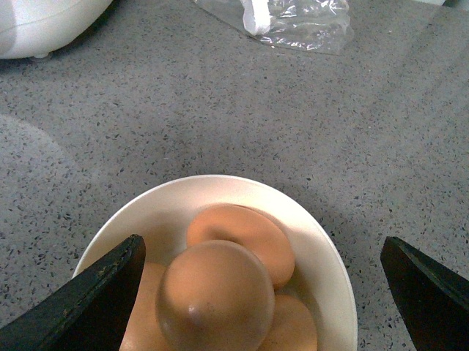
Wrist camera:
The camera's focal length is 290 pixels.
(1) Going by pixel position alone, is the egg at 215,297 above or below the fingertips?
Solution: below
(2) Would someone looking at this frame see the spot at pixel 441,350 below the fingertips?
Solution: yes
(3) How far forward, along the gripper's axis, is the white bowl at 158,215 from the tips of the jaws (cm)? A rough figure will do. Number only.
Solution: 4
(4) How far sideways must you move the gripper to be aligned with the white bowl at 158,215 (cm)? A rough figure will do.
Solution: left: 5
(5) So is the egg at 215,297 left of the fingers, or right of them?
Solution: left
